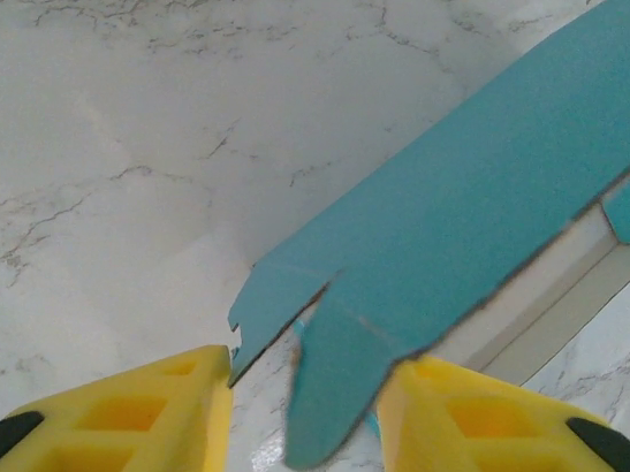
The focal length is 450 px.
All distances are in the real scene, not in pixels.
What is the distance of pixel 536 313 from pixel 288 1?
224 millimetres

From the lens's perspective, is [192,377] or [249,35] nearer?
[192,377]

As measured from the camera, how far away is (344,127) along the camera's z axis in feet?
0.763

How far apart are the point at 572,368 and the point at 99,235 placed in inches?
11.15

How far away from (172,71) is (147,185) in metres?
0.055

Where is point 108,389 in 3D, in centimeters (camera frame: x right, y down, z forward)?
(-3.3, 2.5, 7.1)

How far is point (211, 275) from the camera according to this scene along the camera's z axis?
0.716 feet

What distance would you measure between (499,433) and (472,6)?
0.244 meters

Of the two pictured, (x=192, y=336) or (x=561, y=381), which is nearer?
(x=192, y=336)

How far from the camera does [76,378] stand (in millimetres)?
204

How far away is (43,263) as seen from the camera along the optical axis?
0.648 feet

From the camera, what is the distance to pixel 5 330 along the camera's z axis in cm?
19.5

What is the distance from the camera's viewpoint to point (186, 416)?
0.215 ft

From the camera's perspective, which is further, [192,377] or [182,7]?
[182,7]

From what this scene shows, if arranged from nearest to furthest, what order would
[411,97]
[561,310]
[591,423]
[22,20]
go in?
[591,423] < [22,20] < [411,97] < [561,310]

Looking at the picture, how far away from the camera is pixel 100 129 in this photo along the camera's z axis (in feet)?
0.658

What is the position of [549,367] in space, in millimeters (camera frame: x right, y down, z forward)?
(143, 80, 278)

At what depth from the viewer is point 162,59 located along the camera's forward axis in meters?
0.206

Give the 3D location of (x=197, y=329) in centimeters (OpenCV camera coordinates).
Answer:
(-5.7, 4.6, 21.8)

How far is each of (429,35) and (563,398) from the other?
9.15 inches

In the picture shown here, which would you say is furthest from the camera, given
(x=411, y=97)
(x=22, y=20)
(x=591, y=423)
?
(x=411, y=97)

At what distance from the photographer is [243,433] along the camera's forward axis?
227 millimetres
